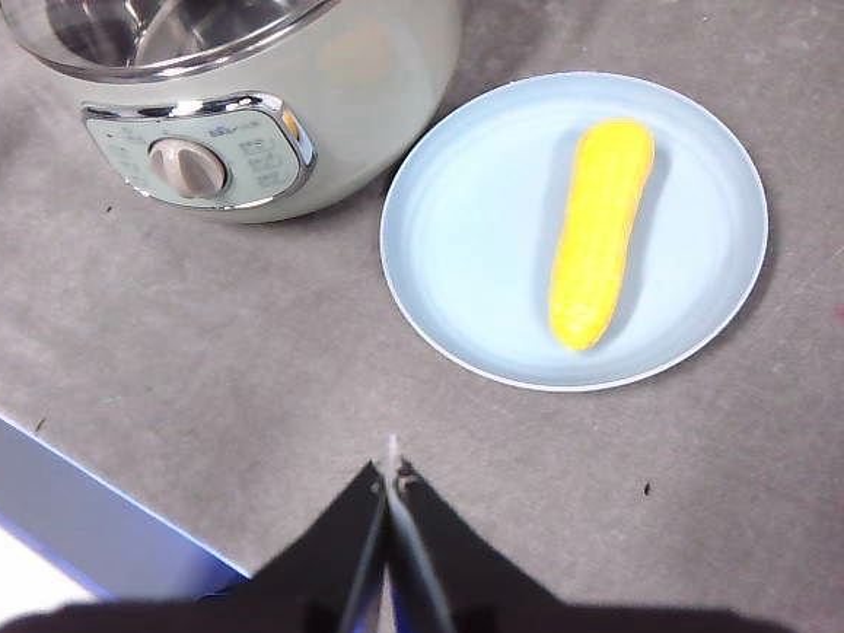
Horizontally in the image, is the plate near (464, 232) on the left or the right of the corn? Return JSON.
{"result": "left"}

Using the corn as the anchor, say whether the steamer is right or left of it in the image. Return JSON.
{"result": "left"}

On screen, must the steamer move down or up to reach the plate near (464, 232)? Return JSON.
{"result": "down"}

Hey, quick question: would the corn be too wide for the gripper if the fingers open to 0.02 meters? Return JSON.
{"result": true}

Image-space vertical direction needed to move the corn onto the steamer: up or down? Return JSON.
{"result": "up"}

